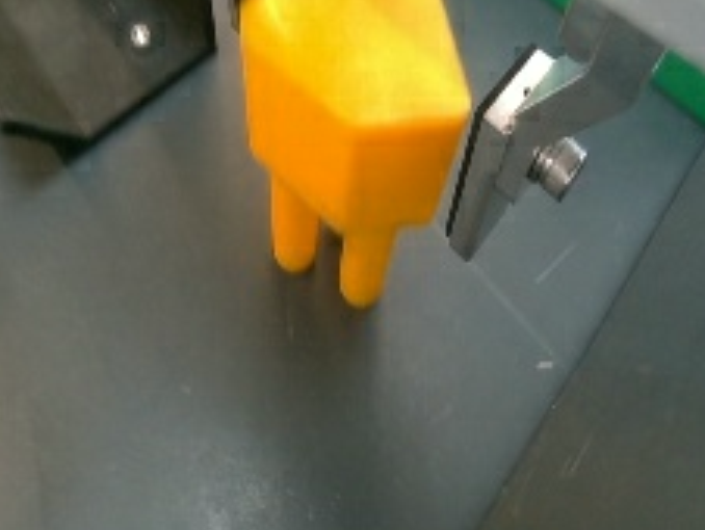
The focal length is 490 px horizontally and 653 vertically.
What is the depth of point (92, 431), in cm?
18.1
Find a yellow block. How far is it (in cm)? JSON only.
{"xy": [357, 101], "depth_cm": 12.2}
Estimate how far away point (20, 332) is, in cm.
19.5
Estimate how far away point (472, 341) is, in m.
0.206
